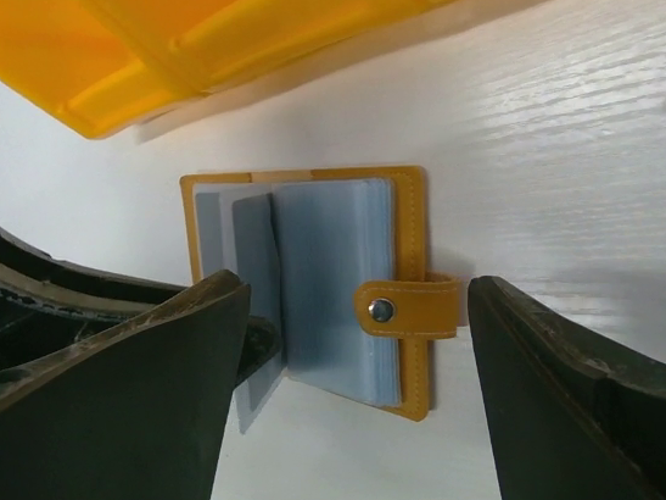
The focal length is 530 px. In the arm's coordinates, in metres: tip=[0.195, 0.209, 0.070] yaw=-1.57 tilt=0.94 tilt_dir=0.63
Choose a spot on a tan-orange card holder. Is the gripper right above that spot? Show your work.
Tan-orange card holder: at (420, 293)
Going straight down, the gripper lands at: (466, 250)
Offset right in the image ≈ -0.009 m
Offset up in the image ≈ -0.015 m
Image right, in the arm's axes = (cos(yaw), sin(yaw)) = (cos(-1.57), sin(-1.57)) = (0.001, -1.000)
Image up, in the arm's axes = (-sin(yaw), cos(yaw)) = (1.000, 0.001)
Move = offset right × image right + offset up × image up = -0.009 × (0.001, -1.000) + (-0.015) × (1.000, 0.001) = (-0.015, 0.009) m
Target = tip + move = (0.195, 0.209) + (-0.015, 0.009) = (0.180, 0.218) m
Length of the move = √((-0.015)² + 0.009²) = 0.017 m
Lined up (within 0.02 m)? 0.017 < 0.02, so yes
